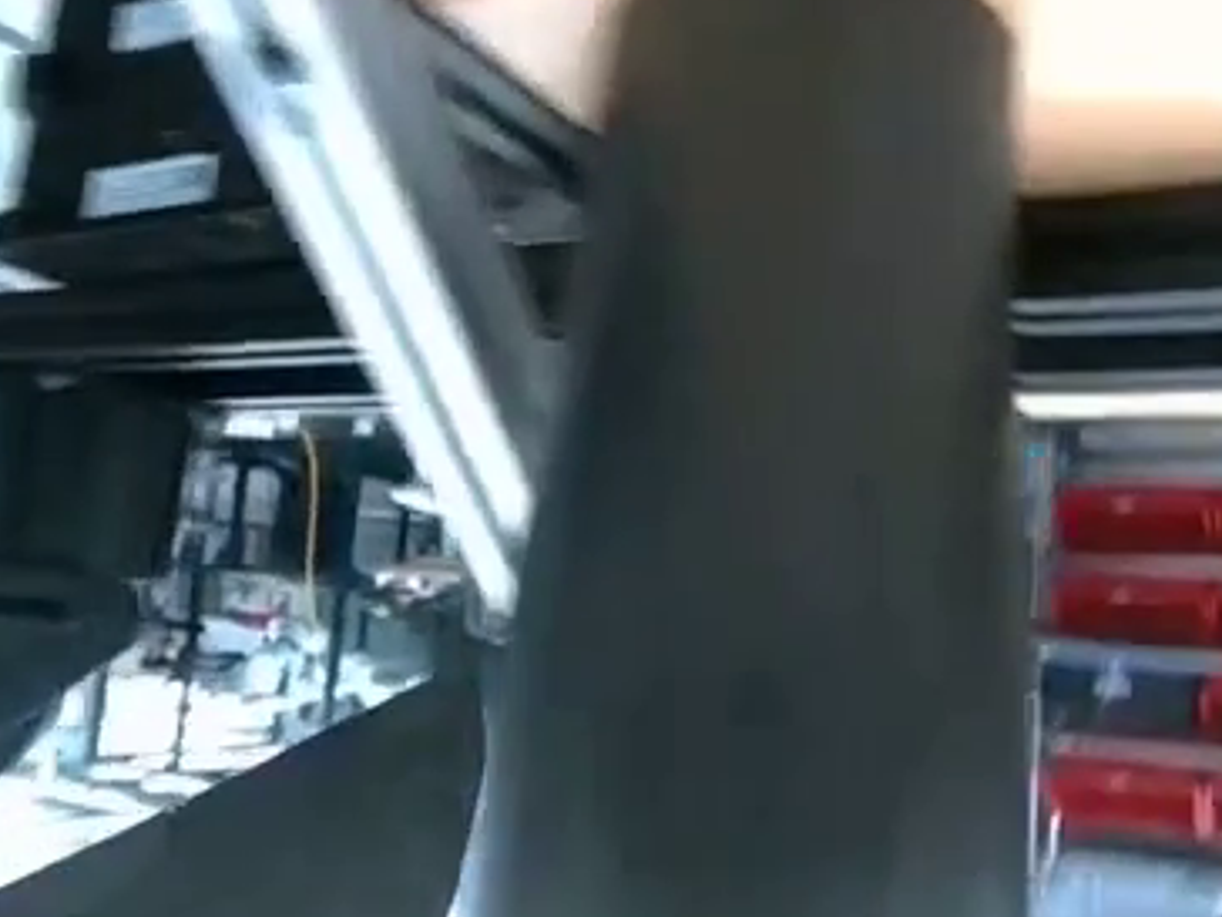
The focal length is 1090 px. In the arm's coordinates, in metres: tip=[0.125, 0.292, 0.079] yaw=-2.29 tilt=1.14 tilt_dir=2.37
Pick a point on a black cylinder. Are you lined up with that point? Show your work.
Black cylinder: at (753, 525)
Where the gripper would land if it went straight down: above the image
Offset right in the image: about -0.015 m
Offset up in the image: about -0.013 m
Image right, in the arm's axes = (cos(yaw), sin(yaw)) = (cos(-2.29), sin(-2.29)) = (-0.659, -0.752)
Image up, in the arm's axes = (-sin(yaw), cos(yaw)) = (0.752, -0.659)
Move = offset right * image right + offset up * image up = -0.015 * (-0.659, -0.752) + (-0.013) * (0.752, -0.659) = (0.000, 0.020) m
Target = tip + move = (0.125, 0.292) + (0.000, 0.020) = (0.125, 0.312) m
Distance to move = sqrt(0.000^2 + 0.020^2) = 0.02000 m
Lined up (within 0.02 m)? 0.02000 >= 0.02, so no
